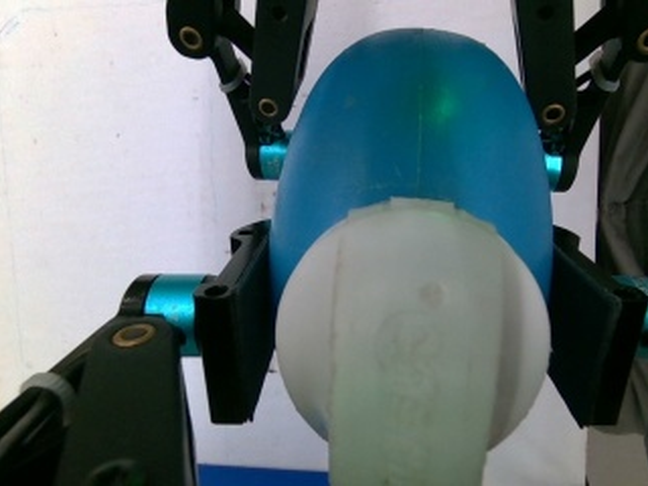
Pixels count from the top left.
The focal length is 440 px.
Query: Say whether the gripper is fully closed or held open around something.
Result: Held open around an object
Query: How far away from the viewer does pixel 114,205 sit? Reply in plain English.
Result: From the viewpoint of this photo, pixel 114,205 is 37.3 cm away.
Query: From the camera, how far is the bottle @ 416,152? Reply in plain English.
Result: The range from the camera to the bottle @ 416,152 is 7.0 cm.
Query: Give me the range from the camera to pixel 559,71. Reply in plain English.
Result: From where the picture was taken, pixel 559,71 is about 8.6 cm away.
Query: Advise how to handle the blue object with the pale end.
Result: Grip its sides gently but firmly
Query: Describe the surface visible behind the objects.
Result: The background is a plain, whitish surface with a few small marks.
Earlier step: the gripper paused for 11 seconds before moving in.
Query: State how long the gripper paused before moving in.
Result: The gripper paused for 11 seconds.
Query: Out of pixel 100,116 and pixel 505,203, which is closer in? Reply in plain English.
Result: When pixel 100,116 and pixel 505,203 are compared by distance to the camera, the closer is pixel 505,203.
